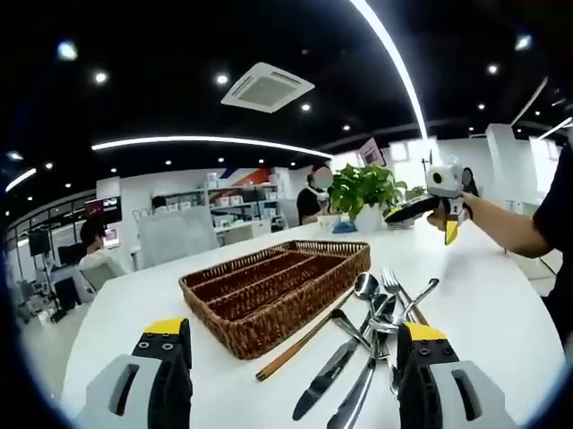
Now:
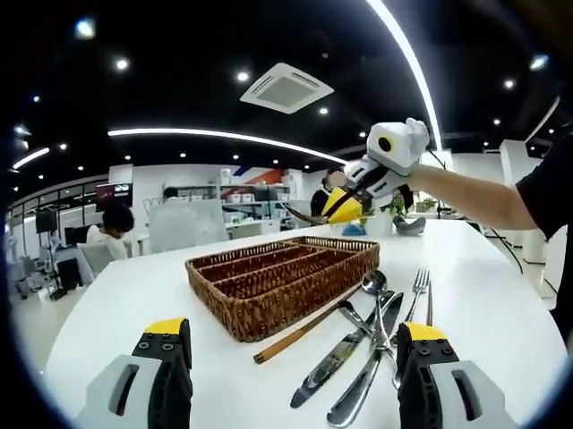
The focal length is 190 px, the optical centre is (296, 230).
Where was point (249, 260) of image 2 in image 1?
[241, 273]
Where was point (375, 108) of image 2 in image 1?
[358, 101]
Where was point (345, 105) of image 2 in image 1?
[327, 100]
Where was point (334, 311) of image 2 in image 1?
[328, 322]
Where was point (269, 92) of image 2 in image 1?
[250, 93]
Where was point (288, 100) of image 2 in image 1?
[270, 99]
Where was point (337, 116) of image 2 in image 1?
[319, 111]
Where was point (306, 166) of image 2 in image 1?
[292, 163]
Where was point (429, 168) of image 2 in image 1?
moved
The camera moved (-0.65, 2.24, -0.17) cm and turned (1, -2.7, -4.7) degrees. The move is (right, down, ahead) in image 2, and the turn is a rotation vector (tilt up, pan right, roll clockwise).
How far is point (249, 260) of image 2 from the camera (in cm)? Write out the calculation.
Match in image 1: (241, 273)
Lens distortion: small
With the camera's turn undone = (241, 273) rotated by (-1, 2.7, 4.7) degrees = (247, 272)
Disparity in y = 272 − 260 = 12 px
Pixels from centre = 272 − 230 = 42 px
Depth = (focal length × move down − pixels from centre × move ahead) ÷ disparity = (190 × 2.24 − 42 × (-0.17)) ÷ 12 = (425.6 − (-7.14)) ÷ 12 = 432.74 ÷ 12 = 36.1 cm
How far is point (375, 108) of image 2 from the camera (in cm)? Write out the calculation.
Match in image 1: (358, 101)
Lens distortion: too large to triangulate
Depth by eye ≈ 249.4 cm
